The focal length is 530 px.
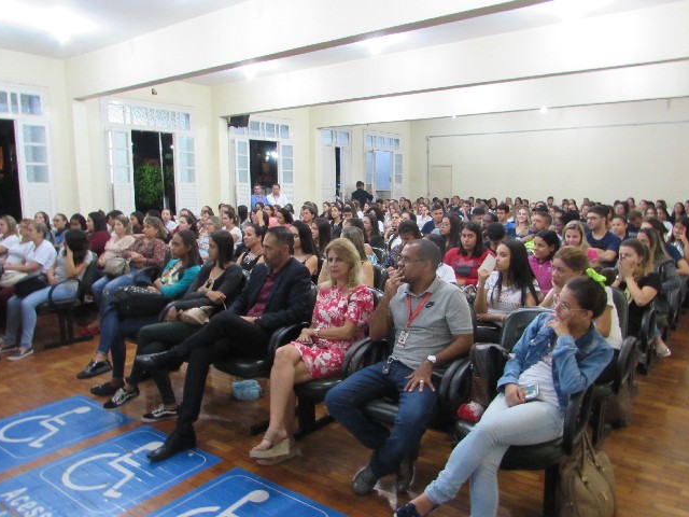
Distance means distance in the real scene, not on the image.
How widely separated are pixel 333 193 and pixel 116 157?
19.7 ft

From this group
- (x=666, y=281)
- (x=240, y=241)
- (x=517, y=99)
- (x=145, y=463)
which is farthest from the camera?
(x=517, y=99)

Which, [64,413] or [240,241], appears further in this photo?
[240,241]

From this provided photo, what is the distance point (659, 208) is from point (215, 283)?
8.75 m

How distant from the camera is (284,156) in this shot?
12344mm

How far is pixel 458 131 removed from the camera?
15.8m

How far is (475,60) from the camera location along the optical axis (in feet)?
23.3

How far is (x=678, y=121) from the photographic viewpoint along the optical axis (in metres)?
12.6

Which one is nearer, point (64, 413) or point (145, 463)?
point (145, 463)

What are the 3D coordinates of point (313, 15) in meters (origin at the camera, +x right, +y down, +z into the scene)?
(-0.29, -2.31, 5.09)

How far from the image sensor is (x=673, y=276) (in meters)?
4.31

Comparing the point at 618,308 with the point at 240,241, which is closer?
the point at 618,308

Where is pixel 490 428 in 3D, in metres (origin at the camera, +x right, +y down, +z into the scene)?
(0.57, 0.66, 2.10)

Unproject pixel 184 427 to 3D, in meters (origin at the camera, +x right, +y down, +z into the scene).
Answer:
(-0.91, 0.96, 3.03)

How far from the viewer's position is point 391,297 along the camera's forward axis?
2763mm

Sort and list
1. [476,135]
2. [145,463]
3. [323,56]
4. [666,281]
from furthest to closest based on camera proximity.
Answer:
[476,135] → [323,56] → [666,281] → [145,463]

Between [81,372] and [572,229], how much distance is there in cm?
396

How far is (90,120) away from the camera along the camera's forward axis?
864 centimetres

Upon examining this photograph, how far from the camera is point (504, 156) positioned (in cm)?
1511

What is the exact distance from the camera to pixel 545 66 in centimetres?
650

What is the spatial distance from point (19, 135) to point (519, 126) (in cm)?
1190

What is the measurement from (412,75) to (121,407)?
6008 millimetres

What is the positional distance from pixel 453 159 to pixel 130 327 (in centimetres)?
1359
